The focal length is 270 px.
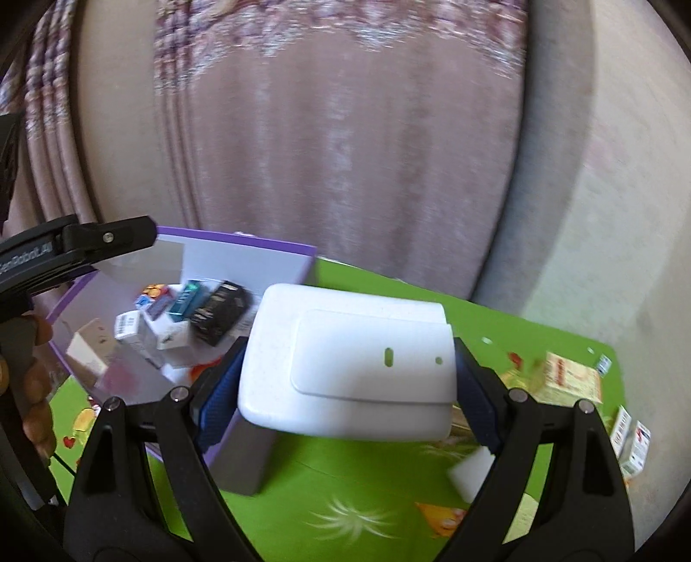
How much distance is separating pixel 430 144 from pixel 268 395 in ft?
1.754

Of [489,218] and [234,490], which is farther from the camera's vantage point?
[489,218]

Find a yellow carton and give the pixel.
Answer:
[570,381]

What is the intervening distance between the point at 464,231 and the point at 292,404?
1.834 feet

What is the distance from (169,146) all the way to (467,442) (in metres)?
1.049

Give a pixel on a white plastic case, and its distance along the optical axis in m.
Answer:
(350,361), 0.092 m

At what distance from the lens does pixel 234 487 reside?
0.134m

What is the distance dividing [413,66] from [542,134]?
277 mm

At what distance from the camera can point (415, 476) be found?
7.29 inches

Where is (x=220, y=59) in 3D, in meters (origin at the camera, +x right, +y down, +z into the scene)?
(-0.366, -0.622, 0.523)

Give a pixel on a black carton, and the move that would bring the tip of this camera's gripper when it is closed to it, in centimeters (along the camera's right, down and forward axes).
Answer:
[218,314], offset (-15.0, 1.1, 15.4)

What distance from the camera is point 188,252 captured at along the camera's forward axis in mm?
330

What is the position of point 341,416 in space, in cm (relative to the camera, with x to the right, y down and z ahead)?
(-0.2, 4.9, 8.1)

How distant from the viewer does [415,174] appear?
0.524m

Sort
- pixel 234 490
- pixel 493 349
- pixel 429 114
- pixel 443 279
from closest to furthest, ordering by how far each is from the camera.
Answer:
pixel 234 490 → pixel 493 349 → pixel 429 114 → pixel 443 279

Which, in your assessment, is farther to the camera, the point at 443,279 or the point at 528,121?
the point at 443,279

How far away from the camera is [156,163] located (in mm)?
694

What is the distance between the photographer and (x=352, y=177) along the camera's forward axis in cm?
60.1

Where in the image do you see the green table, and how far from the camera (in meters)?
[389, 497], 0.169 meters

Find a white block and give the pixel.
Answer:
(471, 474)

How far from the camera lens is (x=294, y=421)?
79mm

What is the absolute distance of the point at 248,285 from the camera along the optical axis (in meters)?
0.329
